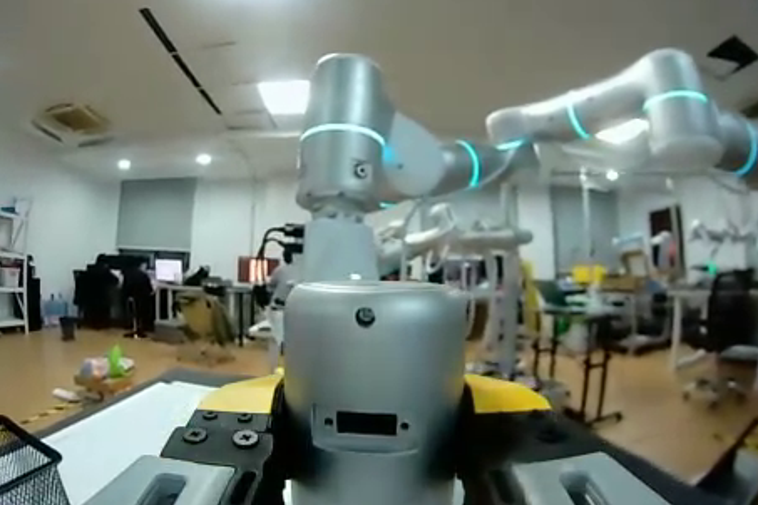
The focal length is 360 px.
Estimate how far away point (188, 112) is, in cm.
321.9
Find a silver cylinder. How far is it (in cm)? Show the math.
Location: (350, 112)
Edge pixels: (305, 128), (385, 141)
Span in pixels = √((385 − 305)² + (141 − 128)²) = 81 px
Physical span ≈ 9.1 cm
Distance = focal length × physical span ÷ span in pixels = 360 × 9.1 ÷ 81 = 40.4 cm
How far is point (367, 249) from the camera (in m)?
0.38
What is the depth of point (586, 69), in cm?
242.8
